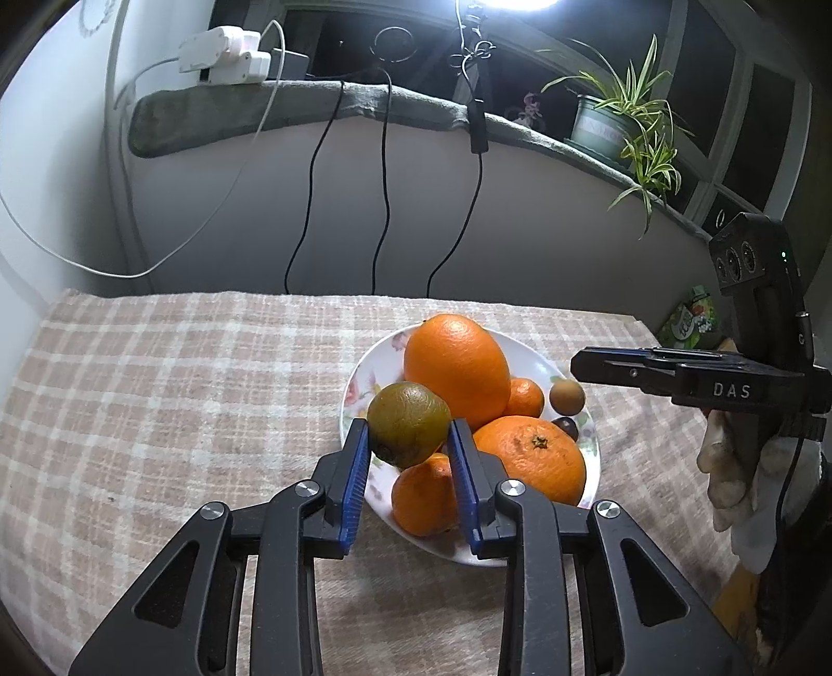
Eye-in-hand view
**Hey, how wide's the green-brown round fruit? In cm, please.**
Around 3.1 cm across.

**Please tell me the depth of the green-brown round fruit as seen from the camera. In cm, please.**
The depth is 11.2 cm.

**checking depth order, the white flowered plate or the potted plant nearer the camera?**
It's the white flowered plate.

